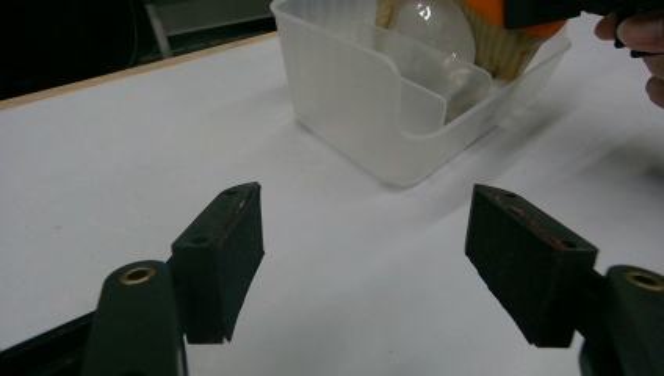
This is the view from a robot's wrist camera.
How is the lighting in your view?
It's rather dim, with soft shadows on the white surface.
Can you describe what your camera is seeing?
Two dark gripper jaws are open above a white surface, with a translucent plastic bin holding some items ahead of them and part of a hand at the upper right.
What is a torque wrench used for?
It tightens bolts or nuts to a specific torque.
Could you work out the distance between the tub at (353, 101) and the spot at (124, 116)? Roughly is fine.
212 mm.
I'm trying to tell which is farther from the camera, the tub at (353, 101) or the spot at (606, 144).
The spot at (606, 144).
depth of the spot at (526, 176)
Roughly is fine.
248 mm.
How long would a straight line from the spot at (506, 88) to the spot at (526, 176) be? Roughly is fine.
66 mm.
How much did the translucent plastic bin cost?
I can't tell its price from a photo.
